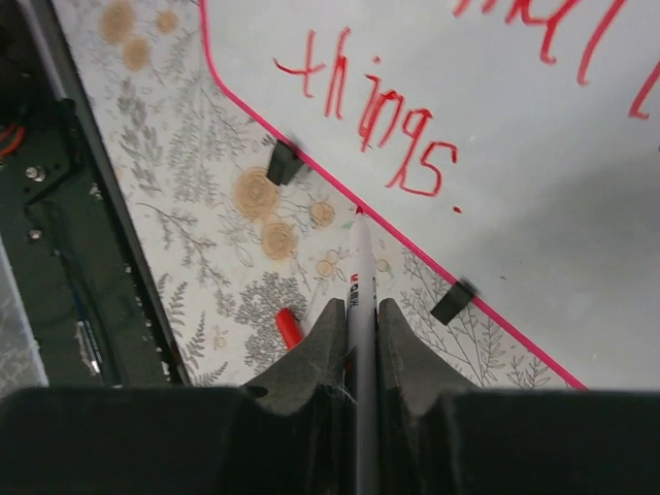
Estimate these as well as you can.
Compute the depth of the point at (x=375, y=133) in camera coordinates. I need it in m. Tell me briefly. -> The z-distance from the camera to the point at (x=375, y=133) is 0.239 m.
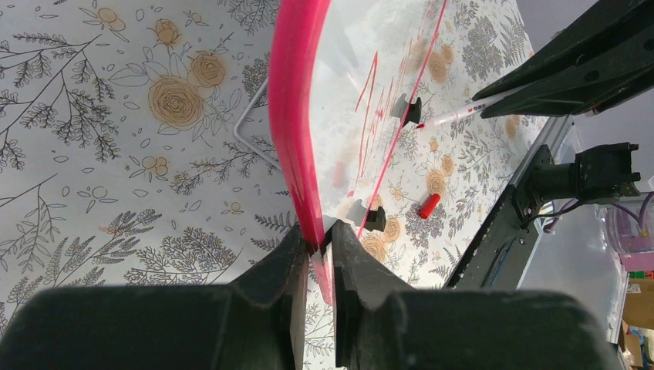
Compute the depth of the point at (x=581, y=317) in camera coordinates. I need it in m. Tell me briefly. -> The z-distance from the camera to the point at (x=581, y=317) is 0.032 m.
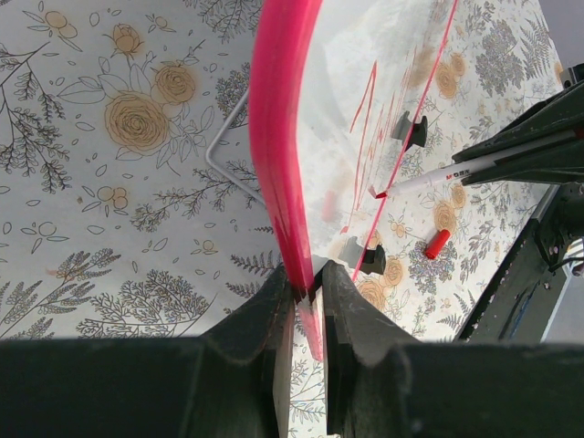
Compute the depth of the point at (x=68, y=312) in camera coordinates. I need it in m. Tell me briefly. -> The z-distance from the camera to the point at (x=68, y=312) is 0.229 m.
